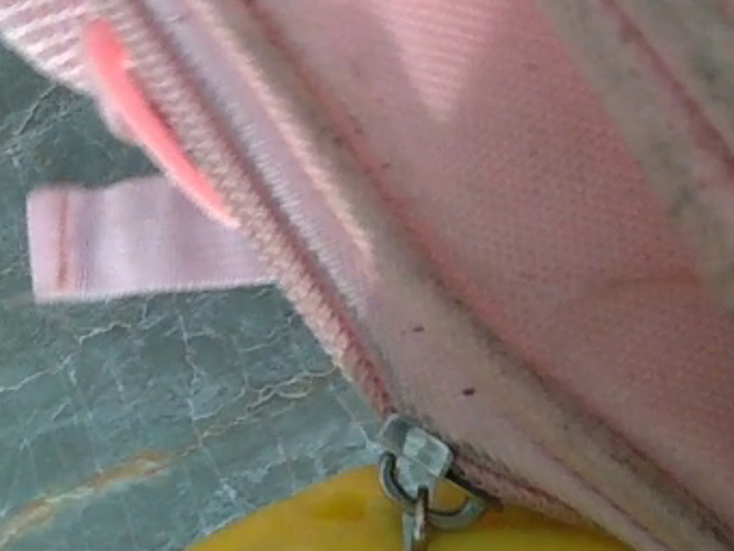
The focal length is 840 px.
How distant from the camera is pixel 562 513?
0.089 meters

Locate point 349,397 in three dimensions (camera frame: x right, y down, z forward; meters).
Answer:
(-0.003, 0.024, 0.173)

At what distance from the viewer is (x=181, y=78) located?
10.1 cm

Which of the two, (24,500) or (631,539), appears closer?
(631,539)

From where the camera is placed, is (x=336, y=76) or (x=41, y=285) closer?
(x=336, y=76)

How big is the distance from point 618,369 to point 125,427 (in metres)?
0.138

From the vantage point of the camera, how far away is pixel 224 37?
0.095 meters

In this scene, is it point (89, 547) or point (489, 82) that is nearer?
point (489, 82)

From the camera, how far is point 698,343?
8.5 cm

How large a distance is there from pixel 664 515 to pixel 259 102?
0.203 feet

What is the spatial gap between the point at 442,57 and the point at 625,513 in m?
0.052

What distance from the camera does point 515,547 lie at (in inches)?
2.94

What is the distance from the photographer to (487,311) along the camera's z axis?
0.093m

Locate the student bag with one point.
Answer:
(590, 78)

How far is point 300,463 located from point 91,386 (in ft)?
0.186

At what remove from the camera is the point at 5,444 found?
21.4 cm

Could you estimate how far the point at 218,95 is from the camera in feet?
0.321

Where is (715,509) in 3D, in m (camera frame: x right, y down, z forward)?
(0.036, 0.024, 0.087)
